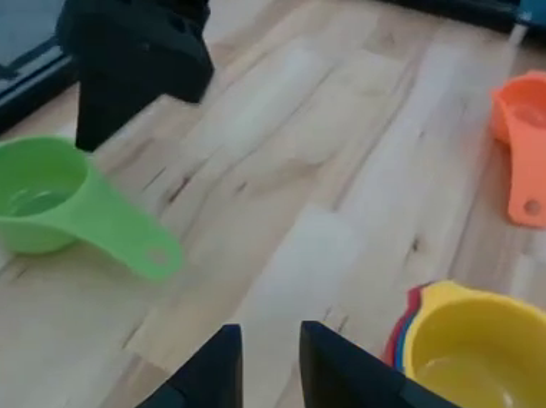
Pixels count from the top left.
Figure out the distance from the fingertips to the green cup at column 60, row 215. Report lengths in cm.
17.6 centimeters.
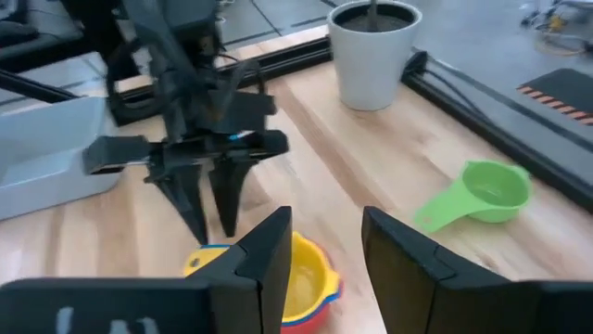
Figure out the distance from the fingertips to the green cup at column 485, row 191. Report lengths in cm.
33.7 centimeters.
